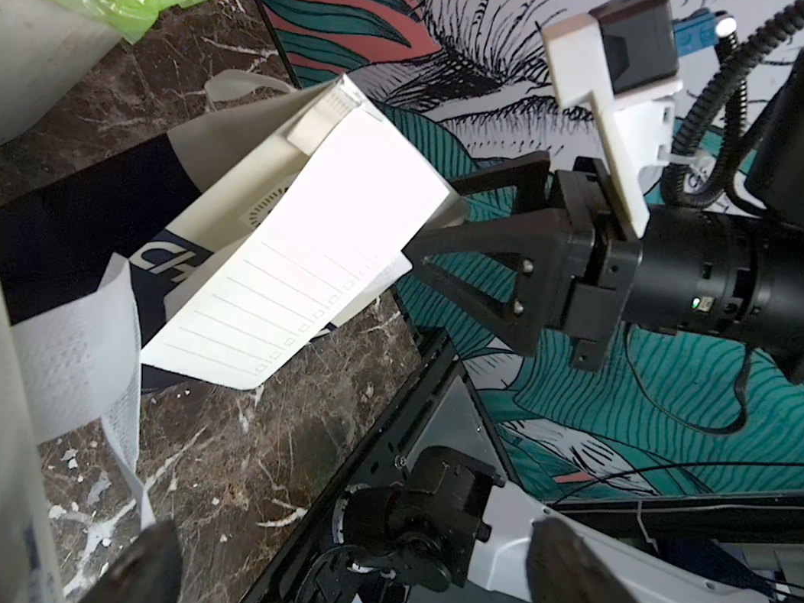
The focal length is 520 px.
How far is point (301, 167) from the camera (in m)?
0.18
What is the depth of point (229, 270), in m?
0.19
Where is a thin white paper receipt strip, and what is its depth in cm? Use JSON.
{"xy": [367, 192], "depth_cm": 19.7}
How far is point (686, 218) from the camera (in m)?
0.24
